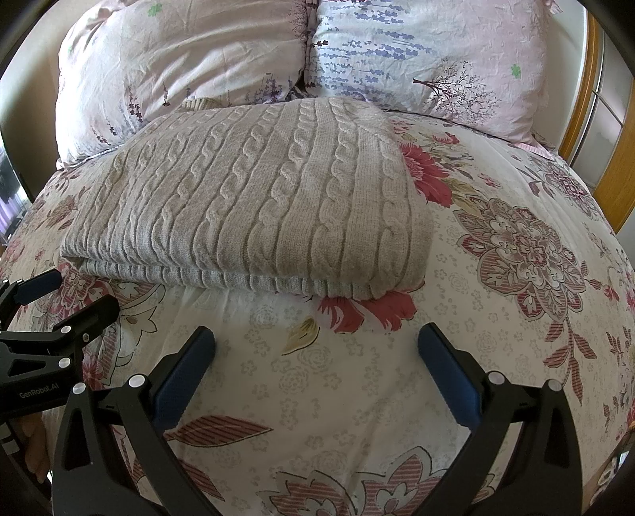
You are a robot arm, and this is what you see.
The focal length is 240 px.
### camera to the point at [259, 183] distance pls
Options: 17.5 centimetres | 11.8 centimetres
11.8 centimetres

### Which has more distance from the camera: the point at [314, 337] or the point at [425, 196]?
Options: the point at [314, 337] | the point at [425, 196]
the point at [425, 196]

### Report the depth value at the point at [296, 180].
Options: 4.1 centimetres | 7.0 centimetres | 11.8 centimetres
11.8 centimetres

